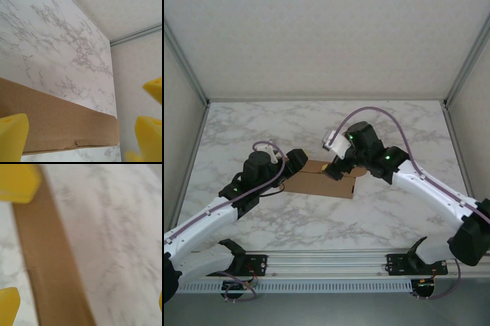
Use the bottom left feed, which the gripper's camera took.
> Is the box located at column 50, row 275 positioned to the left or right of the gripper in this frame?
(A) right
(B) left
(B) left
